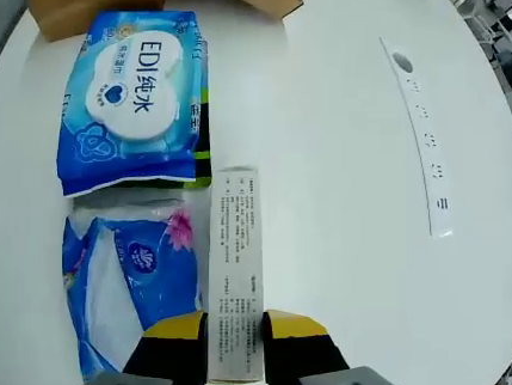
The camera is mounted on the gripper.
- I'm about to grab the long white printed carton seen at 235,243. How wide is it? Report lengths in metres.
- 0.026 metres
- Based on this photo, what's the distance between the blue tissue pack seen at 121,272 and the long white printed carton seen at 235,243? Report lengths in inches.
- 2.7 inches
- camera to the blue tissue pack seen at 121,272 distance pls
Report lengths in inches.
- 5.1 inches
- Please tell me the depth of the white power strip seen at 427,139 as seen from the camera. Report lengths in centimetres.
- 25.0 centimetres
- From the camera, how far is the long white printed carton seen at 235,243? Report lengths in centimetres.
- 13.1 centimetres
